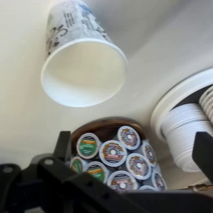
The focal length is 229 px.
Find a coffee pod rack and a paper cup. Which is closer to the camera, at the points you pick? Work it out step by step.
Coffee pod rack: at (117, 155), depth ~ 41.4 cm
Paper cup: at (83, 73), depth ~ 26.8 cm
Depths: 26.8 < 41.4
Closer: paper cup
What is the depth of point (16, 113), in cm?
41.3
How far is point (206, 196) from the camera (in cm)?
9.4
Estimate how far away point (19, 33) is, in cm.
29.8
